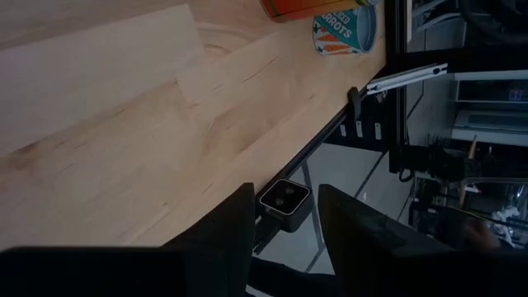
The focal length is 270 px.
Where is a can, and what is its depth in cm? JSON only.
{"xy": [345, 29], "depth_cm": 30.8}
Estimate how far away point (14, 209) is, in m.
0.146
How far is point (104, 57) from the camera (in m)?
0.167
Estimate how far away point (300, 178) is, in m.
1.932
